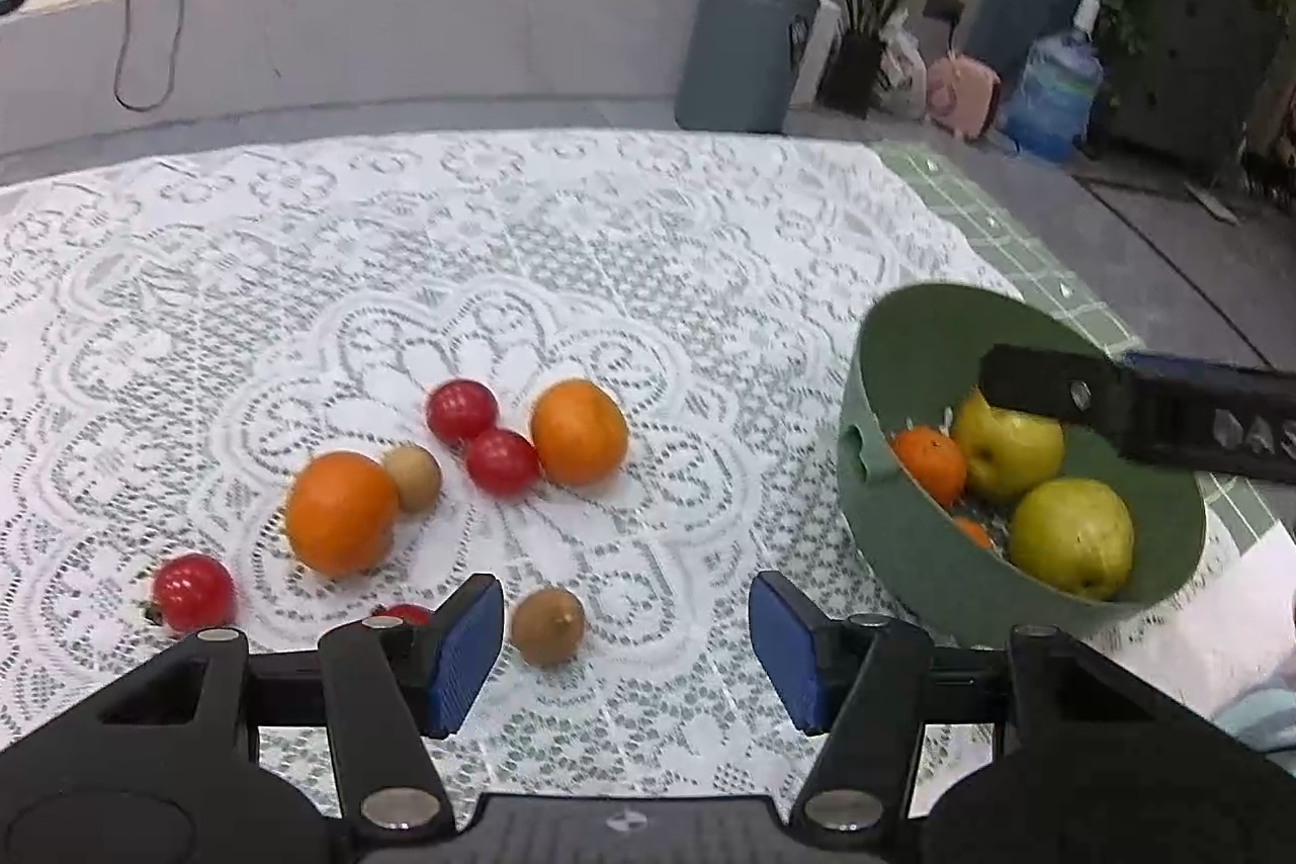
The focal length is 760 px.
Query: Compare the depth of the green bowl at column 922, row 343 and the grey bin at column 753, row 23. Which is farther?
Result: The grey bin
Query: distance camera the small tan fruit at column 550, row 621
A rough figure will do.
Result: 26 cm
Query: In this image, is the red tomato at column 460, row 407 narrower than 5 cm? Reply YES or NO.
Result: YES
